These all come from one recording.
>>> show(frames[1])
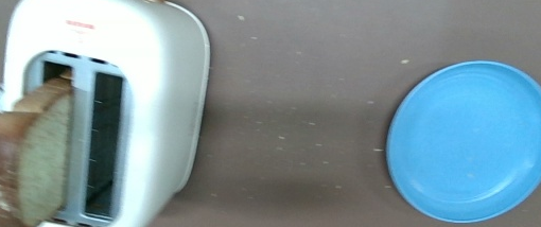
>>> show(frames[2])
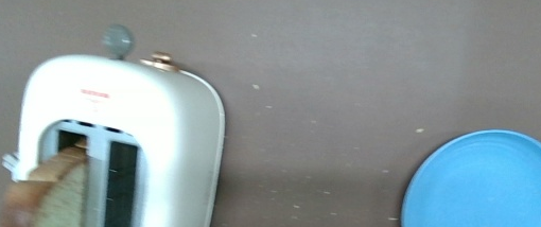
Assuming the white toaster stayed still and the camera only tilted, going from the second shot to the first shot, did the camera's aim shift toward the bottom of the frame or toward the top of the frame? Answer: toward the bottom of the frame
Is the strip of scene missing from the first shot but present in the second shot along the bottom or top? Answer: top
